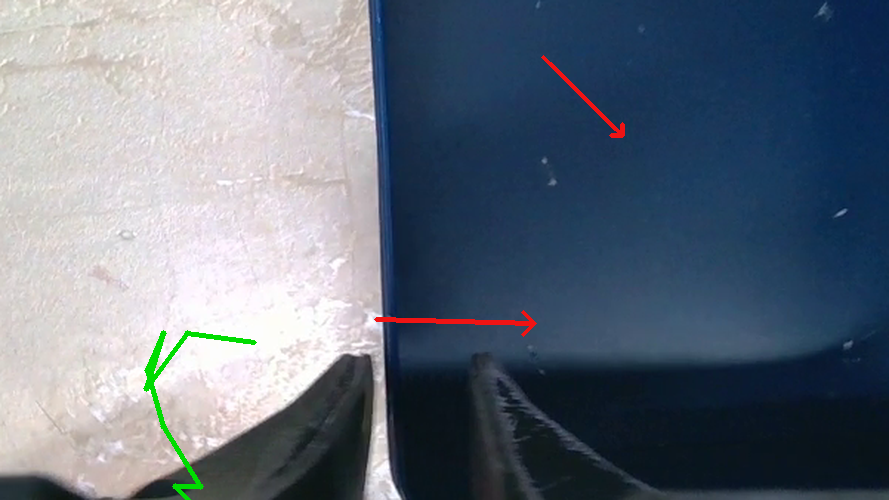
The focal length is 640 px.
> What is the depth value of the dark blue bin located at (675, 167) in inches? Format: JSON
{"answer_in": 7.9}
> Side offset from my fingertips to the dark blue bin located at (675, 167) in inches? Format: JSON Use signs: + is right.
{"right_in": 3.1}
